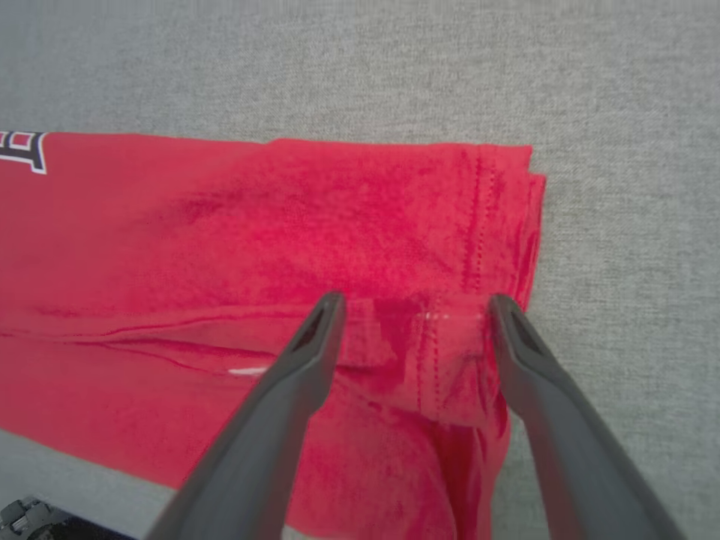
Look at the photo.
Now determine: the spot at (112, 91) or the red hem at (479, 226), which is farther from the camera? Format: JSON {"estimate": "spot at (112, 91)"}
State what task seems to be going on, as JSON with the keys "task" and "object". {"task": "grasping or folding cloth", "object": "red garment"}
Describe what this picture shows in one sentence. Two dark gripper fingers are positioned around a stitched edge of a folded red garment lying on a grey fabric-like surface.
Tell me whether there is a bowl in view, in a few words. No, there's no bowl.
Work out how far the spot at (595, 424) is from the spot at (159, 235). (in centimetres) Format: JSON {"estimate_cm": 17.1}
